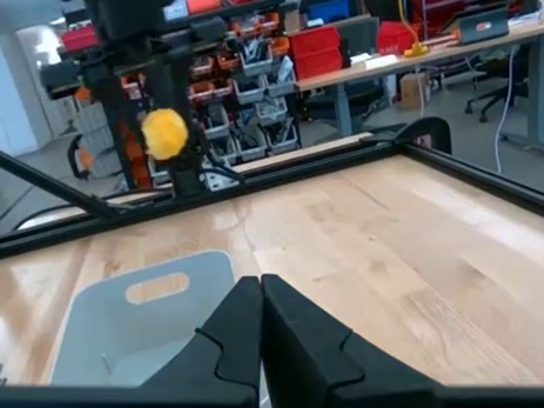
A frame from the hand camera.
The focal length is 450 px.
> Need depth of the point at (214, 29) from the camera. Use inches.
Approximately 16.7 in.
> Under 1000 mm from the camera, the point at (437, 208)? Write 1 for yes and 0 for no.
1
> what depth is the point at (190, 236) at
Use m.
Approximately 0.631 m.
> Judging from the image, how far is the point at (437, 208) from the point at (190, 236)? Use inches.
Approximately 12.7 in.
